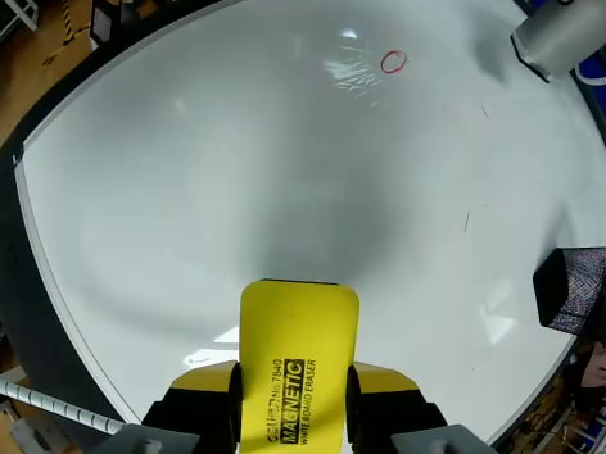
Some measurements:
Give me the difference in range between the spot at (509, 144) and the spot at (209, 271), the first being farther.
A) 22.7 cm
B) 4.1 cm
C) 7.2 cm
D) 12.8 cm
B
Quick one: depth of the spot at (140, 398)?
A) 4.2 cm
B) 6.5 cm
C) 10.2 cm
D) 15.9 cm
D
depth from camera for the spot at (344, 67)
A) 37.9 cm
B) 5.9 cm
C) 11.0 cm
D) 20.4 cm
D
